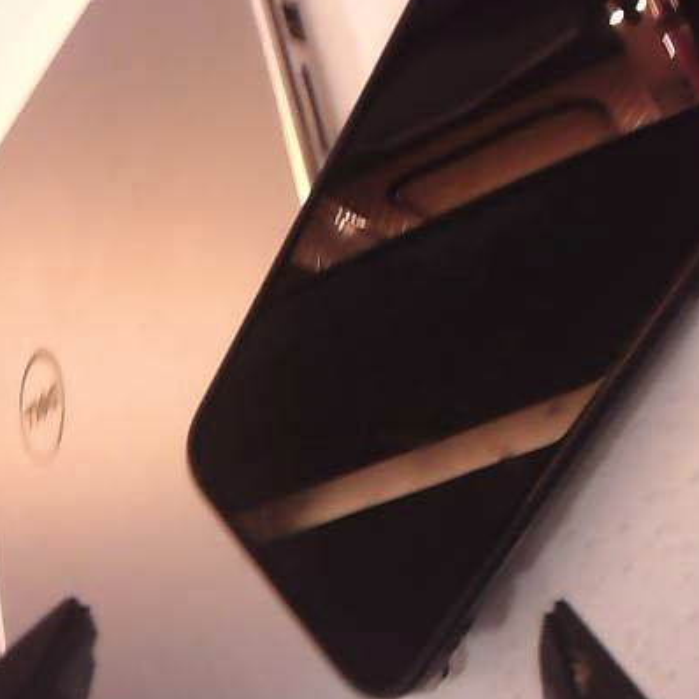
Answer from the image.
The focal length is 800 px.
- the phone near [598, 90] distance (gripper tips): 101 mm
